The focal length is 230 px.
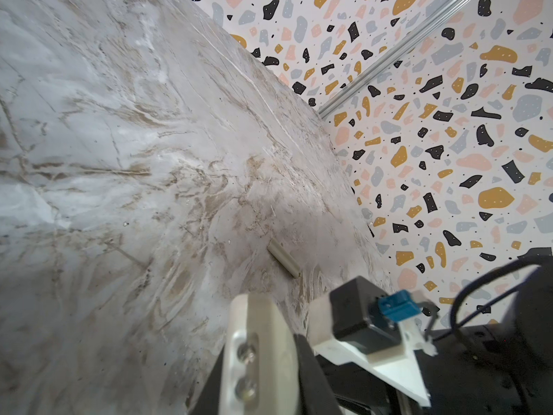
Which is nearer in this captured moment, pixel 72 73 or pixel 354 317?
pixel 354 317

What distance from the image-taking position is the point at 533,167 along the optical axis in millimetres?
613

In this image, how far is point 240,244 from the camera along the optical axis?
0.261m

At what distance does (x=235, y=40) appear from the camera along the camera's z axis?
519mm

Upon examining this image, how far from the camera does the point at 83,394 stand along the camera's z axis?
0.383 ft

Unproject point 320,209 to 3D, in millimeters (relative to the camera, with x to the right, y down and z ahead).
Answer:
(89, 6, 488)

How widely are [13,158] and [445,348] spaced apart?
1.034 ft

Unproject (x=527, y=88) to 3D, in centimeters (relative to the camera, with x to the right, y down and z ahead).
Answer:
(61.9, -27.5, 62.8)

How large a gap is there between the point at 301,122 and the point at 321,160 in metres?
0.109

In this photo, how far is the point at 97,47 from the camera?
0.729 feet

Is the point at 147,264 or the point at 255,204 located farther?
the point at 255,204

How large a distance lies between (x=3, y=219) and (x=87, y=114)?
10.1 centimetres

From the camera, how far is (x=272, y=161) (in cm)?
41.2

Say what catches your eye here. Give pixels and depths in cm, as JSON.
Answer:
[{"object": "pale cylinder", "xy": [283, 259], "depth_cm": 30.2}]

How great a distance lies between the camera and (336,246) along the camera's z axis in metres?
0.474

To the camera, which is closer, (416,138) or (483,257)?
(483,257)

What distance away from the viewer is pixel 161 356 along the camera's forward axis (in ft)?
0.503

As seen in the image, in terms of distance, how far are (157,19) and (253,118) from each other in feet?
0.599
